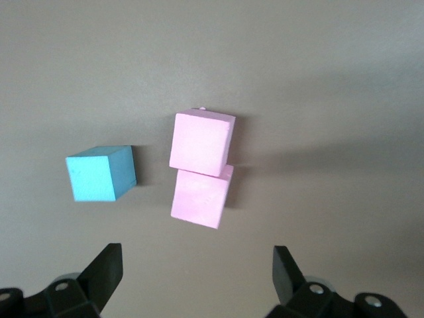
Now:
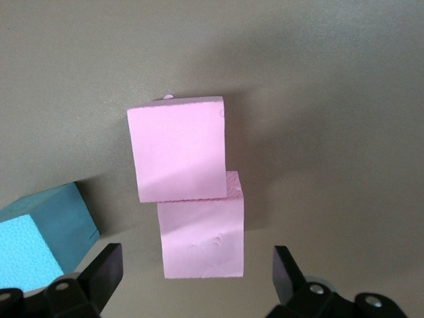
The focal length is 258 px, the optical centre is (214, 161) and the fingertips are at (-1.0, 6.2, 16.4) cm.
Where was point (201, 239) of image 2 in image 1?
[197, 198]
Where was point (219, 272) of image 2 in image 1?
[202, 221]
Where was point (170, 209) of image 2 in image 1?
[185, 175]
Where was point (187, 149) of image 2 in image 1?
[203, 143]
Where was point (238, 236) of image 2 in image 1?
[219, 202]
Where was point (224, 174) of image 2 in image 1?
[221, 163]
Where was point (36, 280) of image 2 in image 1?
[98, 195]
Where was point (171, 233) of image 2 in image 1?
[181, 189]
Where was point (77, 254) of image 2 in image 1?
[123, 189]
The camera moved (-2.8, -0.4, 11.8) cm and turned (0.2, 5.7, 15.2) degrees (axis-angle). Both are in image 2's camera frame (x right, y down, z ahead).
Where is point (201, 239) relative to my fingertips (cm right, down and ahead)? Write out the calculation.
Match in image 1: (197, 198)
Lens distortion: small
With the camera's turn undone = (197, 198) rotated by (-0.2, -5.7, -15.2) degrees = (182, 206)
Parallax in y = 206 - 239 = -33 px
Pixels from centre = 206 - 161 = 45 px
Depth = (focal length * move down - pixels from centre * move ahead) / parallax = (258 * (-0.4) - 45 * 11.8) / (-33) = (-103.2 - 531) / (-33) = -634.2 / (-33) = 19.2 cm
Right of the camera = (x - centre x) * depth / focal length = (201 - 214) * 19.2 / 258 = -1.0 cm
Down from the camera = (y - centre y) * depth / focal length = (239 - 161) * 19.2 / 258 = 5.8 cm
Offset = (right, down, depth) - fingertips = (-1.0, 5.8, 19.2) - (-1.0, 6.2, 16.4) = (0.0, -0.4, 2.8) cm
Would the fingertips close on that exact spot? no
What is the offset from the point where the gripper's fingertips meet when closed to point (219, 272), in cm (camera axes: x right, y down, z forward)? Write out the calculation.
Match in image 1: (202, 221)
Lens distortion: small
With the camera's turn undone = (202, 221) rotated by (-0.2, -5.7, -15.2) degrees = (193, 227)
Parallax in y = 227 - 272 = -45 px
Pixels from centre = 227 - 161 = 66 px
Depth = (focal length * move down - pixels from centre * move ahead) / parallax = (258 * (-0.4) - 66 * 11.8) / (-45) = (-103.2 - 778.8) / (-45) = -882 / (-45) = 19.6 cm
Right of the camera = (x - centre x) * depth / focal length = (219 - 214) * 19.6 / 258 = 0.4 cm
Down from the camera = (y - centre y) * depth / focal length = (272 - 161) * 19.6 / 258 = 8.4 cm
Offset = (right, down, depth) - fingertips = (0.4, 8.4, 19.6) - (-1.0, 6.2, 16.4) = (1.4, 2.2, 3.2) cm
Would the fingertips close on that exact spot? no
